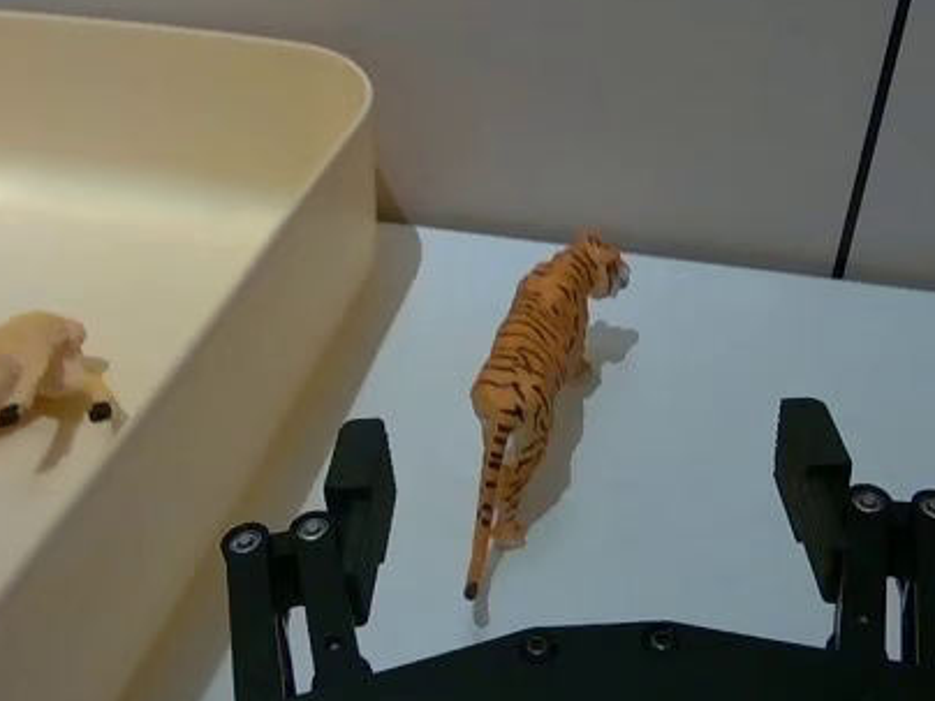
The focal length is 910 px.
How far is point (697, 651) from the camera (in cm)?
11.2
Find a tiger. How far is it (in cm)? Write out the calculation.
Pixel: (535, 345)
Edge pixels: (470, 392), (551, 425)
Size in the image = sqrt((551 - 470)**2 + (425 - 392)**2) = 87 px
Physical size ~ 2.6 cm
Depth = focal length * physical size / size in the image = 910 * 2.6 / 87 = 27.2 cm
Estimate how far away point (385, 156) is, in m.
0.404
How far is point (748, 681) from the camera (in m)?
0.108
